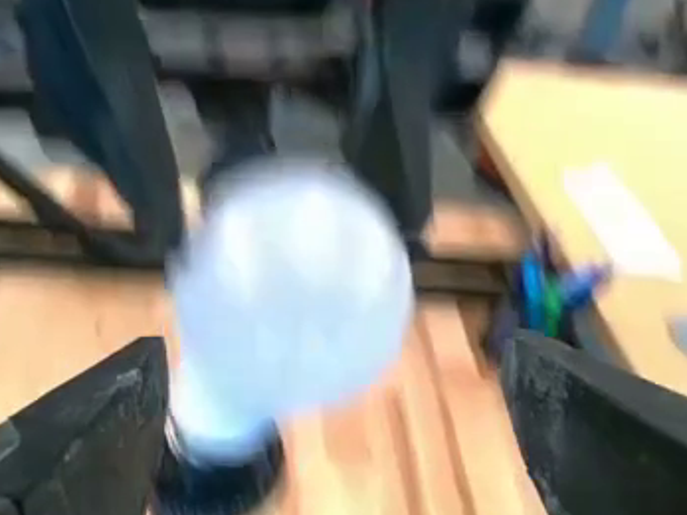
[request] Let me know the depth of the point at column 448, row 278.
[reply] 78.2 centimetres
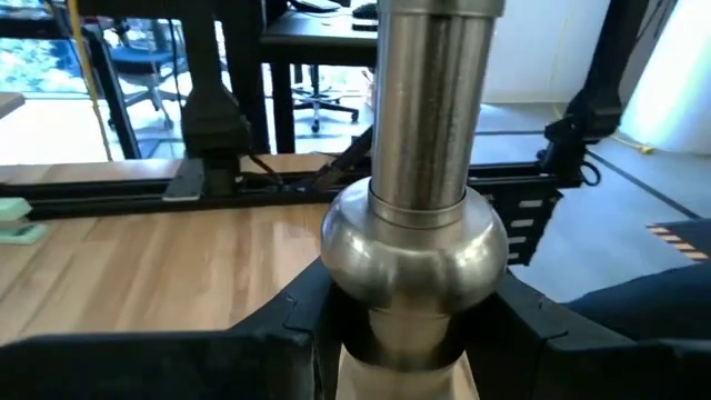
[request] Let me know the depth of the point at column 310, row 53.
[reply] 76.3 centimetres
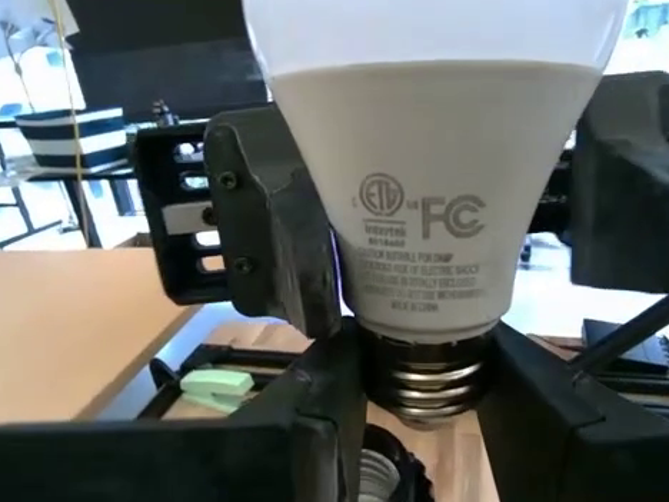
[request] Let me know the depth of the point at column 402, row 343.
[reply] 8.9 centimetres
